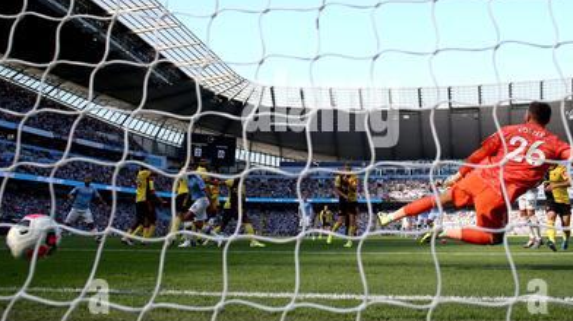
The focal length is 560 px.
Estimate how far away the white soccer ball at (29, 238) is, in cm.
342.3
